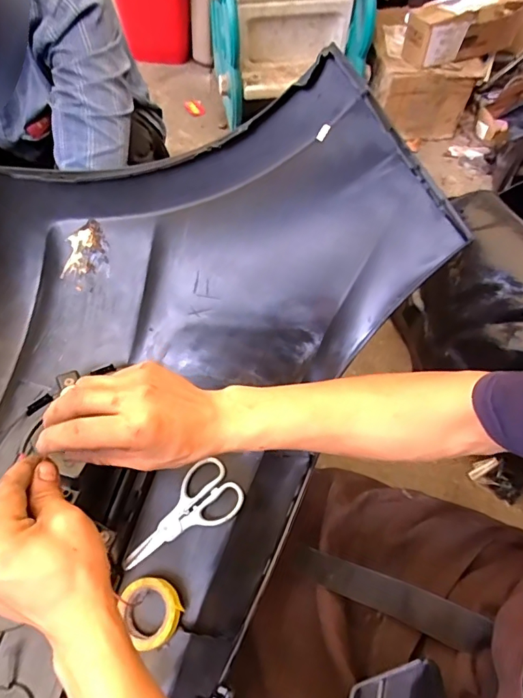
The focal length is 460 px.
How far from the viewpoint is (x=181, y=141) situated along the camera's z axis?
4.849 ft

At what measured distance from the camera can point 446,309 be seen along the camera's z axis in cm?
84.5

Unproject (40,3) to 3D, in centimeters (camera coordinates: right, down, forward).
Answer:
(-29.9, -46.6, 61.9)

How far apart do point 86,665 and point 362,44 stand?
1.55 meters

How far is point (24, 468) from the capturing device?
0.34 m

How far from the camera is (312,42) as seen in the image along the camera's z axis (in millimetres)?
1369

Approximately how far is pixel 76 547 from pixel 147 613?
0.858 ft

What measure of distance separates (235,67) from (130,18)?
22.72 inches

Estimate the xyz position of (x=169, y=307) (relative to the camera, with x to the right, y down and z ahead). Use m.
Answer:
(-0.113, -0.051, 0.564)

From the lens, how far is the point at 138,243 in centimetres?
55.4

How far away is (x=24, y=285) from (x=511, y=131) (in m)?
1.33

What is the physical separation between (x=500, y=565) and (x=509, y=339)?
0.40 m

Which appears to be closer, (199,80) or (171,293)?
(171,293)

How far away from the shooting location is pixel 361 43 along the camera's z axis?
1.32 m

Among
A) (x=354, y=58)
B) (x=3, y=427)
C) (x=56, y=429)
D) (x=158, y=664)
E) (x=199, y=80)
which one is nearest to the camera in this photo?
(x=56, y=429)

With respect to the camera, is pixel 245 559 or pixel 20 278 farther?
pixel 20 278

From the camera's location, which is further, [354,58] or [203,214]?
[354,58]

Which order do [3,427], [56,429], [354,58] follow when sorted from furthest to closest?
1. [354,58]
2. [3,427]
3. [56,429]

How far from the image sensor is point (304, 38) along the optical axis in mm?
1362

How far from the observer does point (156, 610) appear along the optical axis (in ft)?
1.69

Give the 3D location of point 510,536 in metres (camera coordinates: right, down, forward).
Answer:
(0.254, 0.192, 0.468)

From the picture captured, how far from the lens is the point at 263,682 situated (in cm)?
48.0

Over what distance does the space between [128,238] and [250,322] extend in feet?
0.59
